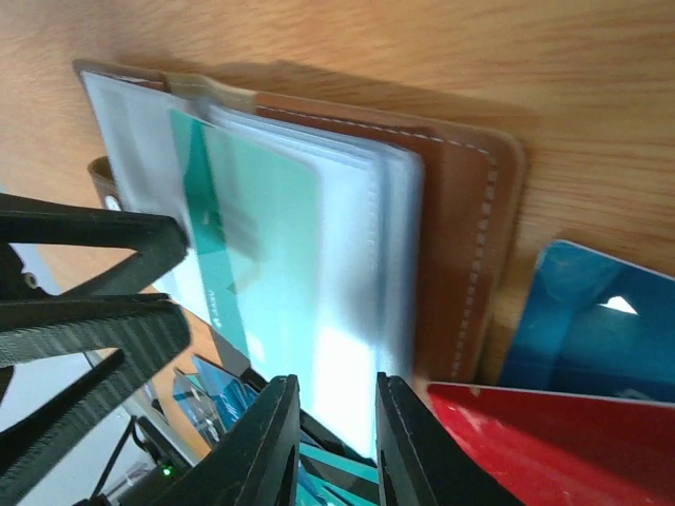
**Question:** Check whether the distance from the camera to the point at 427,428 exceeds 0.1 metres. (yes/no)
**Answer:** No

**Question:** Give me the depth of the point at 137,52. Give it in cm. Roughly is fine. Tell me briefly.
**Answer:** The depth of the point at 137,52 is 13 centimetres.

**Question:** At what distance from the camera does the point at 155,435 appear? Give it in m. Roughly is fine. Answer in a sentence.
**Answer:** The point at 155,435 appears at a camera distance of 0.48 metres.

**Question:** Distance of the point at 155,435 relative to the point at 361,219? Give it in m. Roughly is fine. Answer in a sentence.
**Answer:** The vector from the point at 361,219 to the point at 155,435 has a length of 0.50 metres.

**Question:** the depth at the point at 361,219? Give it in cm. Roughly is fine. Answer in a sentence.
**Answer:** In this image, the depth of the point at 361,219 is roughly 8 centimetres.

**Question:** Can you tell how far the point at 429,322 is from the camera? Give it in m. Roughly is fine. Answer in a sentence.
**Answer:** In camera coordinates, the point at 429,322 has a depth of 0.09 metres.

